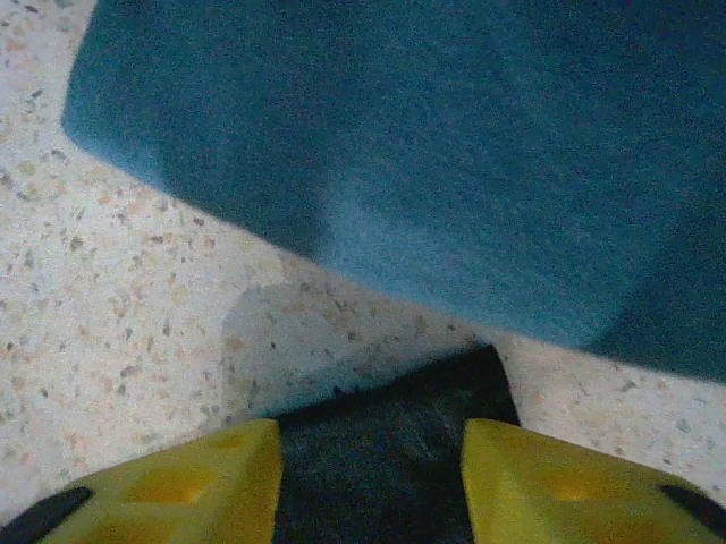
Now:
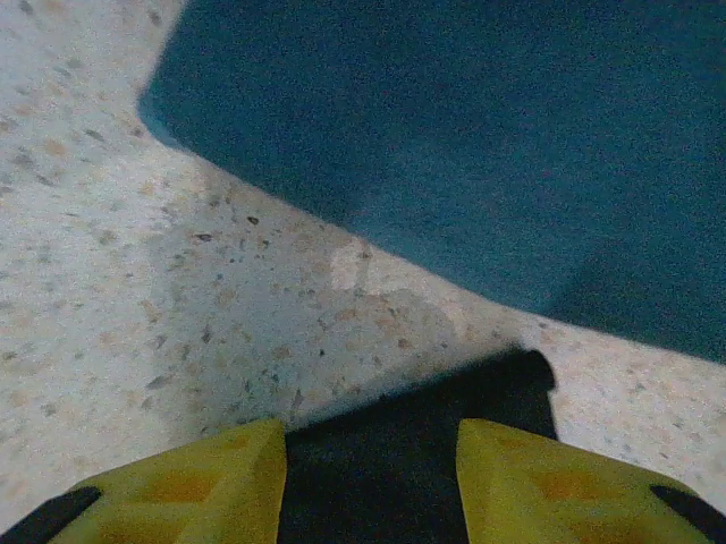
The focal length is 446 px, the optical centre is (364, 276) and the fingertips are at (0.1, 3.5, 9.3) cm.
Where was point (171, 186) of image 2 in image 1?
[125, 195]
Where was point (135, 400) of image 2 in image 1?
[111, 386]
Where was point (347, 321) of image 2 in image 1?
[295, 314]
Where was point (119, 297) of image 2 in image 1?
[91, 295]
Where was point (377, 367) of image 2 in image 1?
[328, 360]
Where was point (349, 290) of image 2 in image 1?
[294, 285]
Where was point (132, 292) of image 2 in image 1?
[100, 291]
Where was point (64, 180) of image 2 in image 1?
[38, 195]
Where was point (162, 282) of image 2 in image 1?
[125, 281]
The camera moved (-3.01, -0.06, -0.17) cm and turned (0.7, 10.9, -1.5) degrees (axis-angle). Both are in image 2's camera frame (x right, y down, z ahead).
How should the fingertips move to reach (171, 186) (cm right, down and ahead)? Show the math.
Match in image 1: (125, 195)
Lens distortion: small
Without the rotation = (125, 195) rotated by (-0.7, -10.9, 1.5) degrees = (5, 182)
Shift in x = 5 - 171 = -166 px
Pixels from centre = 5 - 364 = -359 px
Depth = (focal length * move right - pixels from centre * move ahead) / shift = (446 * (-3.01) - (-359) * (-0.17)) / (-166) = (-1342.46 - 61.03) / (-166) = -1403.49 / (-166) = 8.5 cm
Right of the camera = (x - centre x) * depth / focal length = (171 - 364) * 8.5 / 446 = -3.7 cm
Down from the camera = (y - centre y) * depth / focal length = (186 - 276) * 8.5 / 446 = -1.7 cm
From the fingertips = (right, down, depth) - fingertips = (-3.7, -1.7, 8.5) - (0.1, 3.5, 9.3) = (-3.8, -5.2, -0.8) cm
If I closed now, would that point be between the fingertips? no
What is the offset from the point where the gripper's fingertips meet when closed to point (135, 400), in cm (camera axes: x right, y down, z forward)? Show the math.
Match in image 1: (111, 386)
Lens distortion: small
Without the rotation = (111, 386) rotated by (-0.7, -10.9, 1.5) degrees = (-21, 399)
Shift in x = -21 - 135 = -156 px
Pixels from centre = -21 - 364 = -385 px
Depth = (focal length * move right - pixels from centre * move ahead) / shift = (446 * (-3.01) - (-385) * (-0.17)) / (-156) = (-1342.46 - 65.45) / (-156) = -1407.91 / (-156) = 9.0 cm
Right of the camera = (x - centre x) * depth / focal length = (135 - 364) * 9.0 / 446 = -4.6 cm
Down from the camera = (y - centre y) * depth / focal length = (400 - 276) * 9.0 / 446 = 2.5 cm
From the fingertips = (right, down, depth) - fingertips = (-4.6, 2.5, 9.0) - (0.1, 3.5, 9.3) = (-4.7, -1.0, -0.3) cm
If I closed now, would that point be between the fingertips? maybe
